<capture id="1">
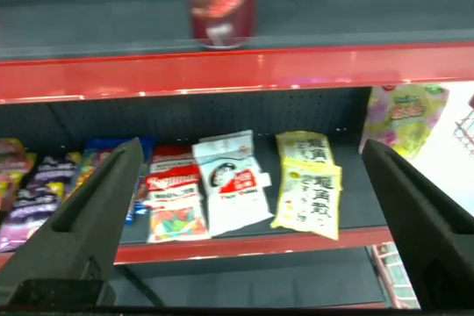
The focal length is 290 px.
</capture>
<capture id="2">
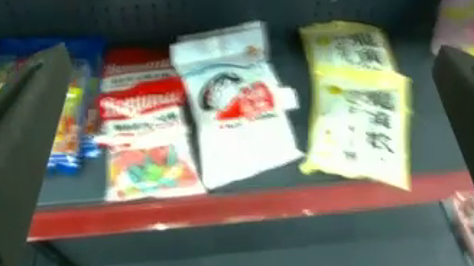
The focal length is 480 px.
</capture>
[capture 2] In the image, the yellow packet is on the right.
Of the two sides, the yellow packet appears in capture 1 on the right.
